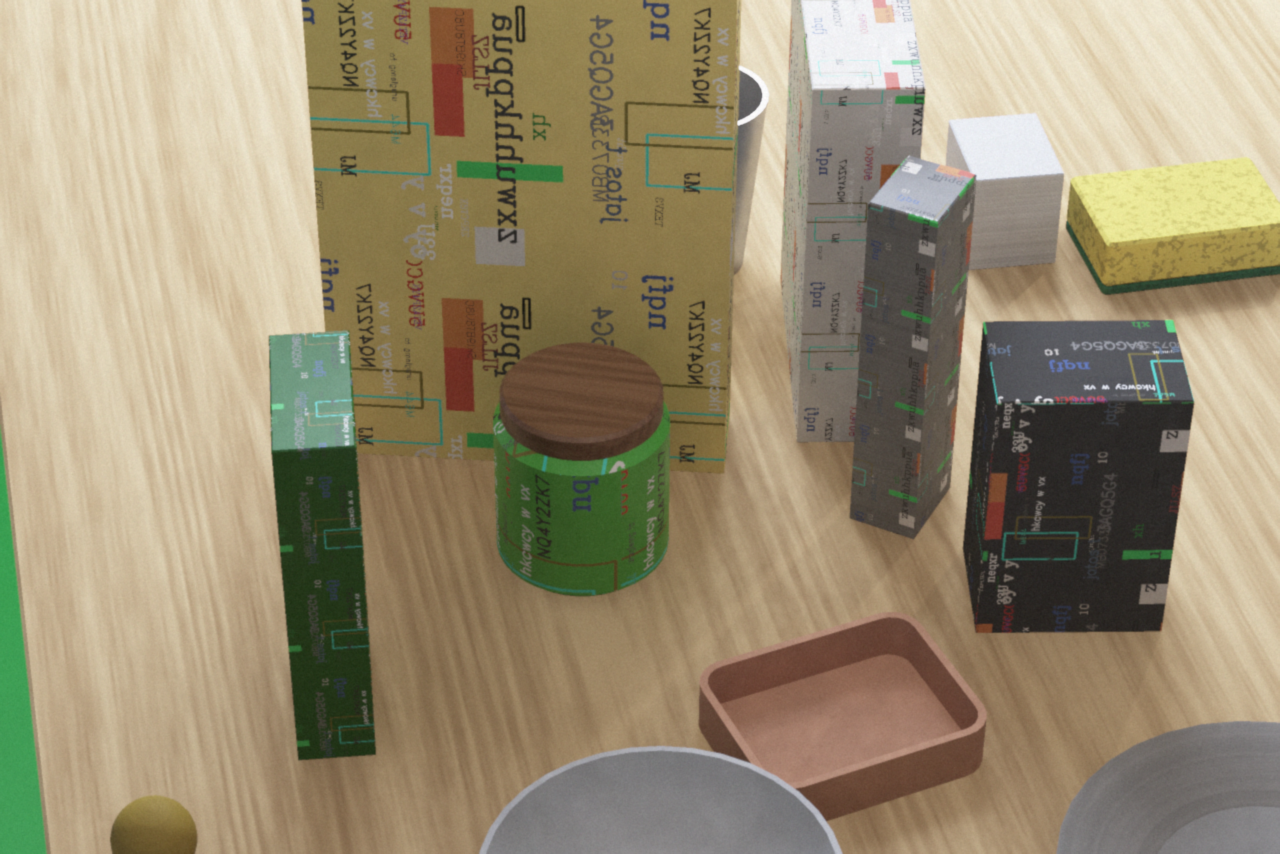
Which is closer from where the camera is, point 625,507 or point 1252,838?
point 1252,838

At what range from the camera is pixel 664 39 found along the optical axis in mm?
1513

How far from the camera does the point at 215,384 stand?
173.8 cm

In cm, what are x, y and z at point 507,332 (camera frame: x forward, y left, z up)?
(163.0, 6.9, 4.9)

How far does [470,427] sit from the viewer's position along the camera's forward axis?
167.1 cm

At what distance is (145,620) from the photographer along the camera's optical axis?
158.2 centimetres

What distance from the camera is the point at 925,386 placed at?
1571mm

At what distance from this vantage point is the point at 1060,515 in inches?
60.19

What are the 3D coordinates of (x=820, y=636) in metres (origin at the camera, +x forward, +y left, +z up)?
(1.533, -0.089, -0.103)

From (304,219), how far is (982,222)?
404 millimetres

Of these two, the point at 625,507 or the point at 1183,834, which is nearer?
the point at 1183,834

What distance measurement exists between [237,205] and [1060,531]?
59.5 centimetres

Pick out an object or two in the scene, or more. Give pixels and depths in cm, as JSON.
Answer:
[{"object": "sponge", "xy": [1175, 225], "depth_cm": 180.1}, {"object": "tray", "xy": [847, 713], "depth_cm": 152.6}]

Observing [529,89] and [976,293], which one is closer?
[529,89]

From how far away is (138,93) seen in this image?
197.7 centimetres

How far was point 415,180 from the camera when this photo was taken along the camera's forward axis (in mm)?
1575

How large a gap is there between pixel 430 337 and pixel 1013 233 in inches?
14.94

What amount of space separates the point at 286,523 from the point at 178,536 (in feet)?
0.784
